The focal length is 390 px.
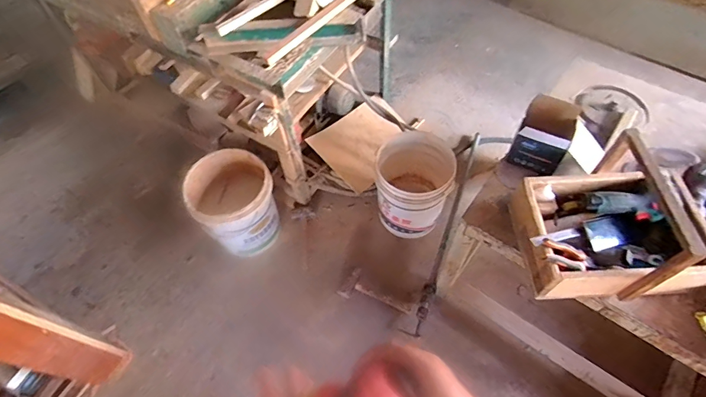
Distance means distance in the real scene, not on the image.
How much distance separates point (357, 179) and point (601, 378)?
3.708 feet

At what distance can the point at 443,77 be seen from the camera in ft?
6.95

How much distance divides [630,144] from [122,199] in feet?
6.21

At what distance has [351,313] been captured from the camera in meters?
1.57

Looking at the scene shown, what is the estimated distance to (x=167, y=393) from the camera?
1356 millimetres

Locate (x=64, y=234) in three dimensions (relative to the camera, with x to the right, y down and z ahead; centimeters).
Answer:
(-128.2, 16.1, 173.8)

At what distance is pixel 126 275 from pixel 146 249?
12.7 cm

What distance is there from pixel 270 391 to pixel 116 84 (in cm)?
212.6

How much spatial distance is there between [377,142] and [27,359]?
1.48m

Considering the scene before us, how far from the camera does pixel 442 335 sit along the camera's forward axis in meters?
1.48

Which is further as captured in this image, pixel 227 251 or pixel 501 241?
pixel 227 251

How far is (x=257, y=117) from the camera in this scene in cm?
121.5

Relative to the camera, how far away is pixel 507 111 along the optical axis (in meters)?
2.05

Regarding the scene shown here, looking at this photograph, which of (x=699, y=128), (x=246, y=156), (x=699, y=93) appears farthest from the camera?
(x=699, y=93)

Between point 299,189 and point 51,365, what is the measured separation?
100.2cm

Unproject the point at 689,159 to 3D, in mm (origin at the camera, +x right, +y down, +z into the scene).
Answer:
(912, -107, 1063)

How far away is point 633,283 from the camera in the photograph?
80.6 cm

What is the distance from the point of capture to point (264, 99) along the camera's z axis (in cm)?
122.2

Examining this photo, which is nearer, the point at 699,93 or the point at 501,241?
the point at 501,241

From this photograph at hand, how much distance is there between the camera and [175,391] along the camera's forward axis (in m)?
1.35

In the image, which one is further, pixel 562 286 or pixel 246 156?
pixel 246 156

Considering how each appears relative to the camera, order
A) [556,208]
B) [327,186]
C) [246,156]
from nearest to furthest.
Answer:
1. [556,208]
2. [246,156]
3. [327,186]

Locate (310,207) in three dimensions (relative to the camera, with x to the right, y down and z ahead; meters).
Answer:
(-0.183, 0.040, 1.699)
